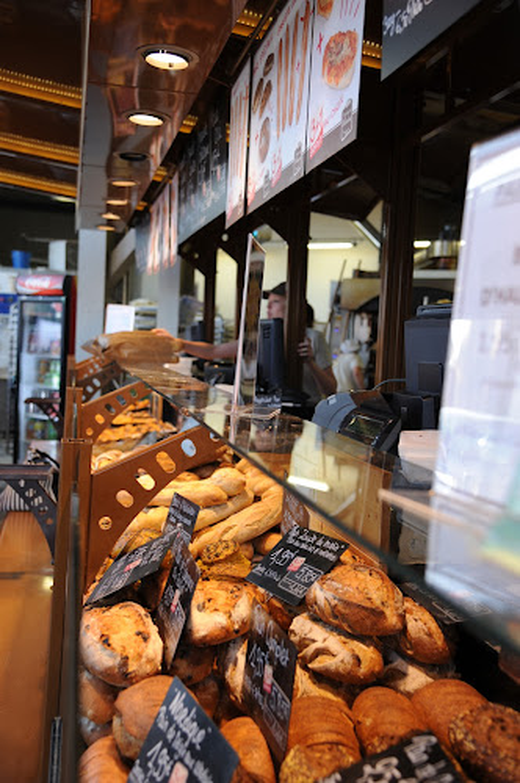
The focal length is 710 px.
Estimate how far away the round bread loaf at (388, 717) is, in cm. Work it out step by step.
Edges: (360, 746), (421, 716)
Actual span ≈ 8.2 cm
Span in the image = √((421 − 360)² + (746 − 716)²) = 68 px
Depth = focal length × actual span / span in the image = 710 × 8.2 / 68 = 85.6 cm
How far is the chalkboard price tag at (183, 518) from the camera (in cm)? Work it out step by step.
Edges: (177, 493), (165, 532)
Actual span ≈ 7.7 cm
Span in the image = √((177 − 165)² + (532 − 493)²) = 41 px
Depth = focal length × actual span / span in the image = 710 × 7.7 / 41 = 133.3 cm
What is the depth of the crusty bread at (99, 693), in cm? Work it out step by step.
Edges: (82, 668), (108, 723)
Actual span ≈ 8.7 cm
Span in the image = √((108 − 82)² + (723 − 668)²) = 61 px
Depth = focal length × actual span / span in the image = 710 × 8.7 / 61 = 101.3 cm
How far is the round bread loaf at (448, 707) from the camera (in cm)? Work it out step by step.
Edges: (472, 686), (433, 733)
Actual span ≈ 7.6 cm
Span in the image = √((472 − 433)² + (733 − 686)²) = 61 px
Depth = focal length × actual span / span in the image = 710 × 7.6 / 61 = 88.5 cm
